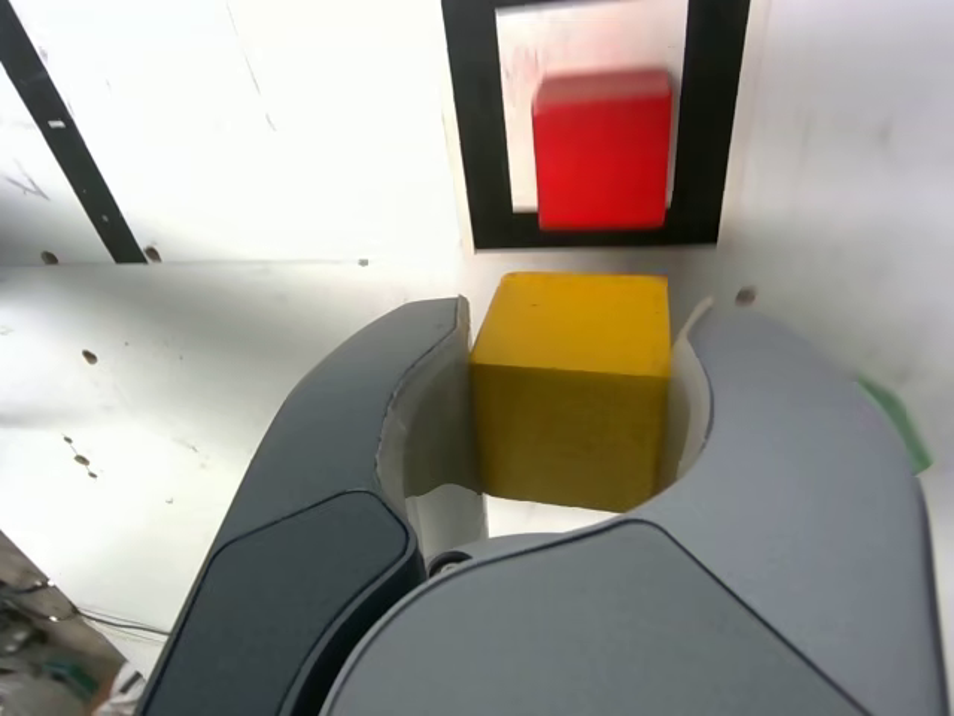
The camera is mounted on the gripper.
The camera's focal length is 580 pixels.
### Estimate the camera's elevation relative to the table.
around 22.0 cm

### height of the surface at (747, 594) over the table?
around 18.6 cm

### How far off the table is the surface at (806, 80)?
around 0.0 cm

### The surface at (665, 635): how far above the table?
around 19.2 cm

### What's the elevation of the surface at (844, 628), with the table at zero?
around 18.8 cm

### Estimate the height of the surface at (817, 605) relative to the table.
around 18.6 cm

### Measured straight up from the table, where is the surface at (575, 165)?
around 4.0 cm

